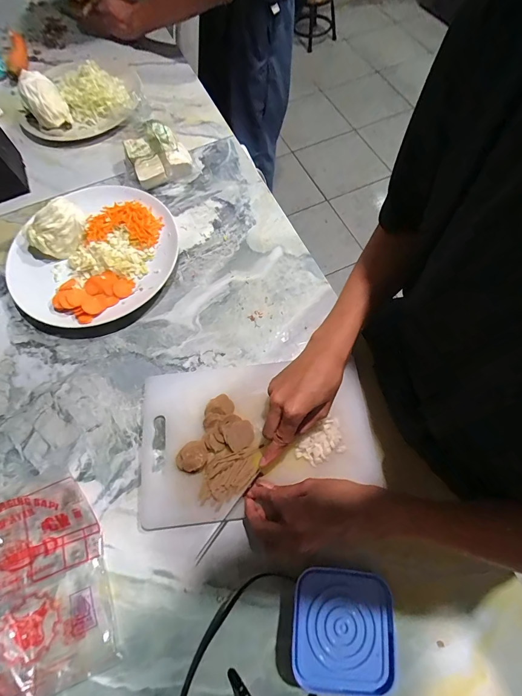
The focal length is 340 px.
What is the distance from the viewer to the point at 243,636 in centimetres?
37.0

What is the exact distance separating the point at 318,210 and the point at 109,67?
1.089 metres

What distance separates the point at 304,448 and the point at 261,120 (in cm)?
107.1

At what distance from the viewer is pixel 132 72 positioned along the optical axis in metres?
0.713

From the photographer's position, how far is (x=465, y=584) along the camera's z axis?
0.377 m

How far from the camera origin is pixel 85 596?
38.4cm

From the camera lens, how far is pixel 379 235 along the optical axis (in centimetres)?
43.1

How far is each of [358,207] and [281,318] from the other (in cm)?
138.0

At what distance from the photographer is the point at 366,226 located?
1643mm

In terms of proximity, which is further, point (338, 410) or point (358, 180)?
point (358, 180)

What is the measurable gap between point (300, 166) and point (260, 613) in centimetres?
177.8

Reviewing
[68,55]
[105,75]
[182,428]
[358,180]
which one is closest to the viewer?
[182,428]

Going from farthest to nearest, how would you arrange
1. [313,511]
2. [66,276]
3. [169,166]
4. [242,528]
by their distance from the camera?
[169,166] → [66,276] → [242,528] → [313,511]

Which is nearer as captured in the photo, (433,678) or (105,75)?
(433,678)

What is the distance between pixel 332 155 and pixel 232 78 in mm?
983

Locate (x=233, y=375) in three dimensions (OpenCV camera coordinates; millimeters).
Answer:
(-39, 39, 482)

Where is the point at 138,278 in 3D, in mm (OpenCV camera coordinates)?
(-192, -109, 533)

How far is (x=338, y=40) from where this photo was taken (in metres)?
1.960

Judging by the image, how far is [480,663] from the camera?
35.3cm

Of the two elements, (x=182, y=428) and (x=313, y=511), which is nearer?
(x=313, y=511)

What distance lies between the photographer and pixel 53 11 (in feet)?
2.654

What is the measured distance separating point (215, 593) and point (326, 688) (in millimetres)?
139

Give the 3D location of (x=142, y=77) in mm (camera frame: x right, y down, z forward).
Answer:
(-245, -559, 704)
